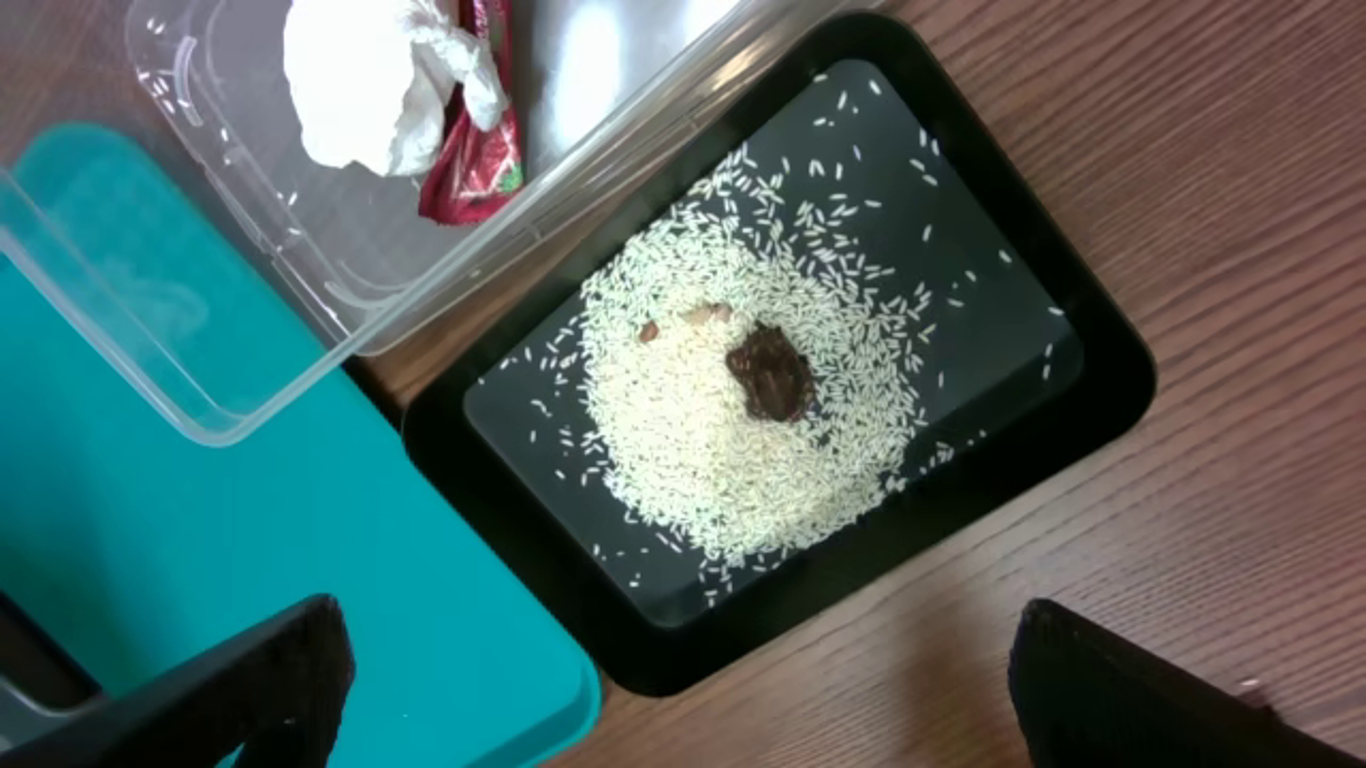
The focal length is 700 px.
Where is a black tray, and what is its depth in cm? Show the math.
Pixel: (1021, 423)
Edge pixels: (632, 204), (898, 564)
Apparent size = √((898 − 632)² + (564 − 204)²) = 448 px
Actual size ≈ 19.5 cm
Depth = focal length × actual size ÷ apparent size = 700 × 19.5 ÷ 448 = 30.5 cm
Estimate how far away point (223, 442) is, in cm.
25.6
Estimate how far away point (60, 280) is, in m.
0.248
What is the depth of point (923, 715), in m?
0.360
